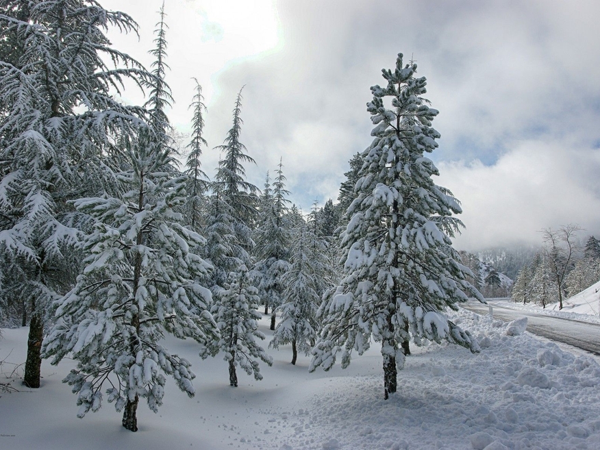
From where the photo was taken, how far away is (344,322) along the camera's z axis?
948 cm

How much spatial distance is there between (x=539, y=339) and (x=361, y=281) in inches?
413

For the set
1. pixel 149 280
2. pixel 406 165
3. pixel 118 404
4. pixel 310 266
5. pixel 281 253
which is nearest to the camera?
pixel 118 404

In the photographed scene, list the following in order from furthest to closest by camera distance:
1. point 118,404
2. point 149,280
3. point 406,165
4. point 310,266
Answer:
1. point 310,266
2. point 406,165
3. point 149,280
4. point 118,404

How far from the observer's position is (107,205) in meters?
6.69

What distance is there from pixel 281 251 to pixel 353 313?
1413 cm

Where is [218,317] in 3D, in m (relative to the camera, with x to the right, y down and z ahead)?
(-3.40, 3.91, 13.18)

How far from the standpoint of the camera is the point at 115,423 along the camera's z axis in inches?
285

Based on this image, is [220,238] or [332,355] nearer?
[332,355]

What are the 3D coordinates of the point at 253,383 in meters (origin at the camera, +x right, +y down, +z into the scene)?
(-2.02, 7.04, 13.77)

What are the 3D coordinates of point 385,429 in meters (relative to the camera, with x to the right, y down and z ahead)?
(2.08, 4.91, 7.36)

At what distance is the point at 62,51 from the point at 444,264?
12198 mm

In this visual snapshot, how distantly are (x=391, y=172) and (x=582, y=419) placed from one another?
7.08m

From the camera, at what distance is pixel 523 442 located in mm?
5906

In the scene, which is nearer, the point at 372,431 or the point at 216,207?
the point at 372,431

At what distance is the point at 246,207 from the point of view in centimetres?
2191

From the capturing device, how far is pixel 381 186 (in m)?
8.47

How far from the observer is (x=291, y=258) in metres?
19.1

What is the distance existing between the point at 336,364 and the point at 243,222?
36.0ft

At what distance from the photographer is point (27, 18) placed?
33.5 feet

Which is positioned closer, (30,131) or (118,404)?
(118,404)

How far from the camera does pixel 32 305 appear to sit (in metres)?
8.16

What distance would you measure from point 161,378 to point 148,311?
165cm
